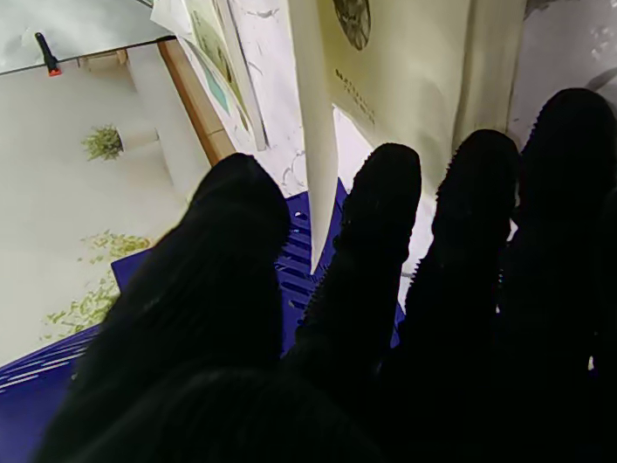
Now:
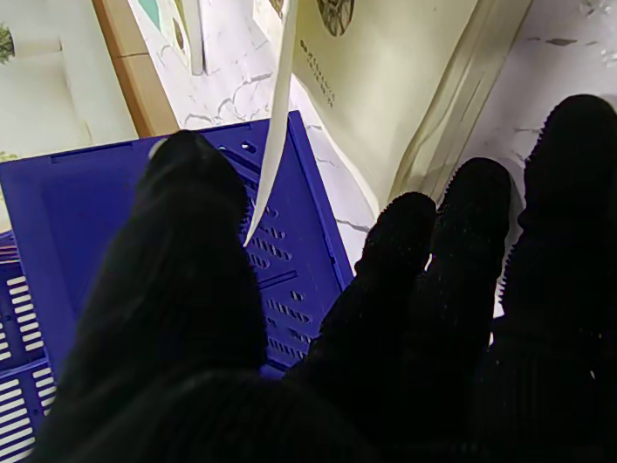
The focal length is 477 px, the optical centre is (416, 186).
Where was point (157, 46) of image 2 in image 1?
[230, 126]
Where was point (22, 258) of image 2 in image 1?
hidden
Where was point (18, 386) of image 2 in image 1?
hidden
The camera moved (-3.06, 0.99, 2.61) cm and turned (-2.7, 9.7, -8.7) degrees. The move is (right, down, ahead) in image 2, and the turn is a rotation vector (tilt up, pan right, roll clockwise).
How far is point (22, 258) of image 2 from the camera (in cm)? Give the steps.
Same point in image 1: hidden, so can't triangulate
Depth ≈ 18.3 cm
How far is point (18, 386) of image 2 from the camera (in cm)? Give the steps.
Same point in image 1: hidden, so can't triangulate
Depth ≈ 37.3 cm
